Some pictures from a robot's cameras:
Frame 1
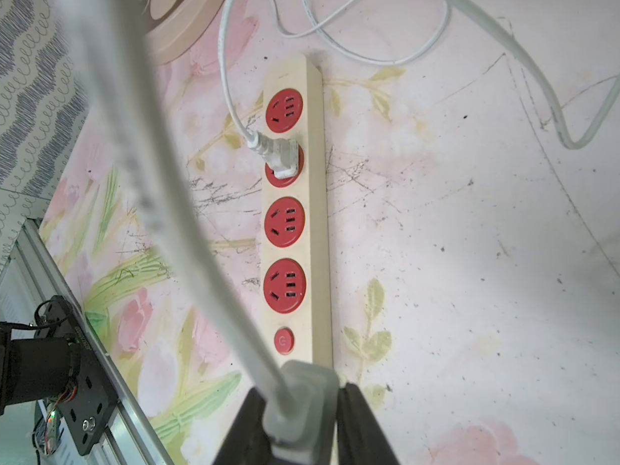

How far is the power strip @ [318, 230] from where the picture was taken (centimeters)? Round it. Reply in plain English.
Depth: 26 cm.

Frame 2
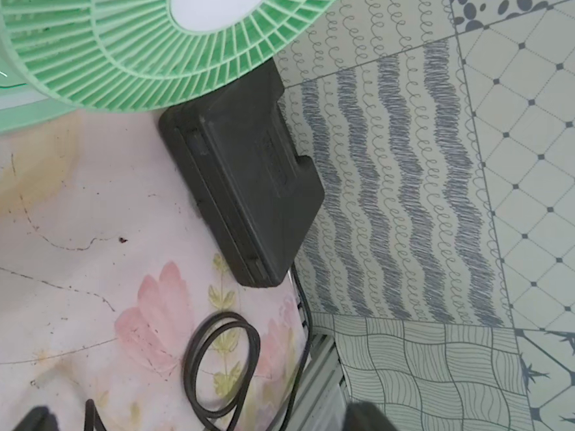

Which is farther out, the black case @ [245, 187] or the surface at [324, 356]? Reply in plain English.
The surface at [324, 356], by depth.

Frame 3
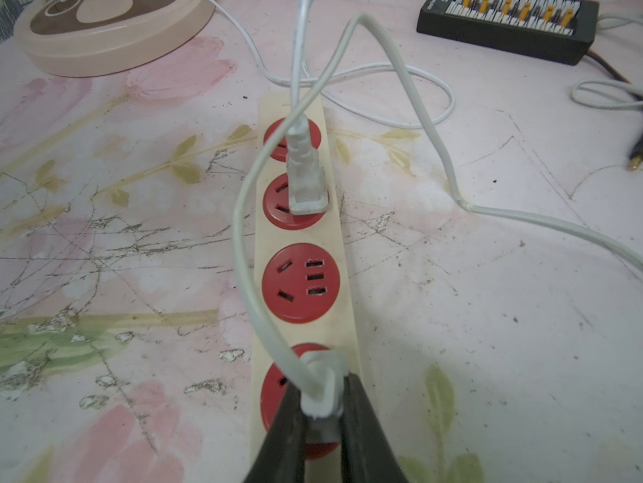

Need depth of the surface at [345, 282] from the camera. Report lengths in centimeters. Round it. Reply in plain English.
Maybe 13 cm.

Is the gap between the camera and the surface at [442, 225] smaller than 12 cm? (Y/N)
N

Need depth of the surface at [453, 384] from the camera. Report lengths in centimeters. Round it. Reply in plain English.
Looks like 13 cm.

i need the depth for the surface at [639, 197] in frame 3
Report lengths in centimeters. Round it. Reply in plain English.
Roughly 17 cm from the viewpoint.

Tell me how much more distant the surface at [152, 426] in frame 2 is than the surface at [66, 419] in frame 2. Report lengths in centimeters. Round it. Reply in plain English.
About 8 cm.

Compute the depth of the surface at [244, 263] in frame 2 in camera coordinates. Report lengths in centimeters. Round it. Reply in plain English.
Approximately 53 cm.

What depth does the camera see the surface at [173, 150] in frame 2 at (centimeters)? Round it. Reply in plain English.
It's about 47 cm away.

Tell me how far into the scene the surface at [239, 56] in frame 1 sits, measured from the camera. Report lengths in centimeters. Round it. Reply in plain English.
36 cm.

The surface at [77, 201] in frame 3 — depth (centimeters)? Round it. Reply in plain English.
Somewhere near 20 cm.

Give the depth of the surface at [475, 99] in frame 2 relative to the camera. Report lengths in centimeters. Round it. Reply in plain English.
Roughly 56 cm.

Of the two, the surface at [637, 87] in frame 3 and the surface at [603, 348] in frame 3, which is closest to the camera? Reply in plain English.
It's the surface at [603, 348] in frame 3.

